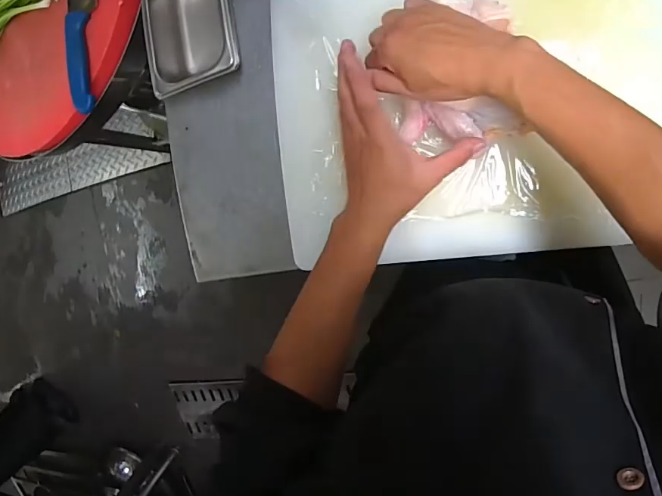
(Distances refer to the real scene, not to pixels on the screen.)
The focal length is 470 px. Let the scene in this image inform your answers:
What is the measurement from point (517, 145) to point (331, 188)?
20.3 centimetres

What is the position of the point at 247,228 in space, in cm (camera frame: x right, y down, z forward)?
(-9.9, -2.3, 54.7)

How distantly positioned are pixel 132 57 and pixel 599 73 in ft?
1.883

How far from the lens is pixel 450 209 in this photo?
1.569 ft

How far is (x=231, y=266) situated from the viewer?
1.856ft

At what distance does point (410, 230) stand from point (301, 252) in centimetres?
12.7

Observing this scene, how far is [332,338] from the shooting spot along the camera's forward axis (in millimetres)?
410

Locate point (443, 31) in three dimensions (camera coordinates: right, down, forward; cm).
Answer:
(7.9, -17.0, 32.8)

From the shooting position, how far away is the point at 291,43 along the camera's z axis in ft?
1.571

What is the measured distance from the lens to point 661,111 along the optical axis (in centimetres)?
40.7

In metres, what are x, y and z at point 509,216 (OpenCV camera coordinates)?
(0.183, -0.034, 0.458)

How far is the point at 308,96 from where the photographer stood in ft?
1.596

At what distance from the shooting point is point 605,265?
0.473 metres

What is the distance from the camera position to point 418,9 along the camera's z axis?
1.171 feet

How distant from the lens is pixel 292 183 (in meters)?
0.516
